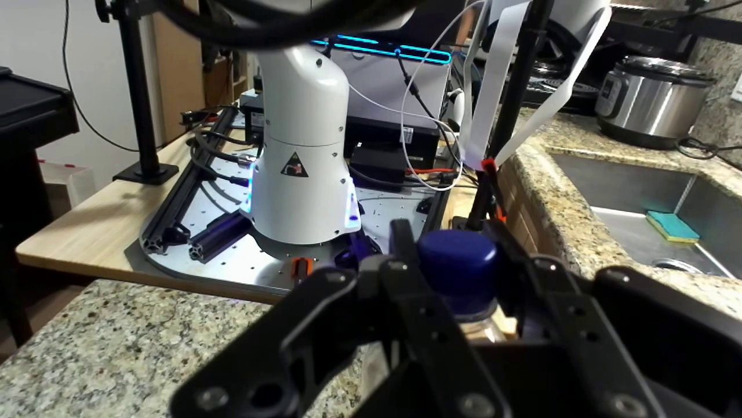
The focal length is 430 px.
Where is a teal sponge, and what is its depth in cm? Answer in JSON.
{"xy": [672, 226], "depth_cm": 109.3}
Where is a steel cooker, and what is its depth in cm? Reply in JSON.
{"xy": [655, 98], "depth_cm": 111.6}
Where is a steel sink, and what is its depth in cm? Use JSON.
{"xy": [626, 179], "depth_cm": 112.3}
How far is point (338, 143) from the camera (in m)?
0.57
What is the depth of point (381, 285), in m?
0.12
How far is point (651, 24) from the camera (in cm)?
70.2
